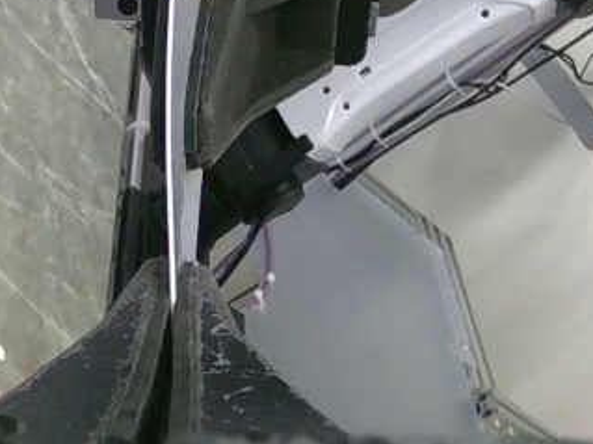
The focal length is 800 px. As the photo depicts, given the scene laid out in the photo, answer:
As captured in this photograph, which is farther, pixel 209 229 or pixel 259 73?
pixel 209 229

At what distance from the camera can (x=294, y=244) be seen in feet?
2.71

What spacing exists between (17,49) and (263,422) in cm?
62.5

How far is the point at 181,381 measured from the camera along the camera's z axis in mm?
89

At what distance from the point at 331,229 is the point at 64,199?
392 millimetres

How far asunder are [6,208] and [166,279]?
0.44 m

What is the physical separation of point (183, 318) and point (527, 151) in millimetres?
1233

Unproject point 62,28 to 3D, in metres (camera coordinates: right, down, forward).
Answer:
(-0.213, -0.175, 0.703)

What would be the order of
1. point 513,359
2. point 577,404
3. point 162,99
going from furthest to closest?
1. point 577,404
2. point 513,359
3. point 162,99

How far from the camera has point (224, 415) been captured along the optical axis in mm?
80

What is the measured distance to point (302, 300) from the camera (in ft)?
2.53

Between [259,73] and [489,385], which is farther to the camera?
[489,385]

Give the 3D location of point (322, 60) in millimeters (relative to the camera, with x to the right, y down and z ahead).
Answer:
(6, -41, 206)

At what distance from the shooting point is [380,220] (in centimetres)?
103.6

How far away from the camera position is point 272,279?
73.0 centimetres

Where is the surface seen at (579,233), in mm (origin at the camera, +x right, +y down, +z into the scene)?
(486, 18, 1453)

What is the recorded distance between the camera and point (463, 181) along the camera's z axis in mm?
1308

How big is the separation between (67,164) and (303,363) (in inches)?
10.65

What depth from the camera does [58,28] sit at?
700mm

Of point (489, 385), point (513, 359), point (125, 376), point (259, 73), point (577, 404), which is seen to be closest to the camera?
point (125, 376)

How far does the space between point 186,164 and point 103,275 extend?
1.438ft

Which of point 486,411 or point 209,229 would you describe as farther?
point 486,411

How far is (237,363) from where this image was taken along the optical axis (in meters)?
0.10
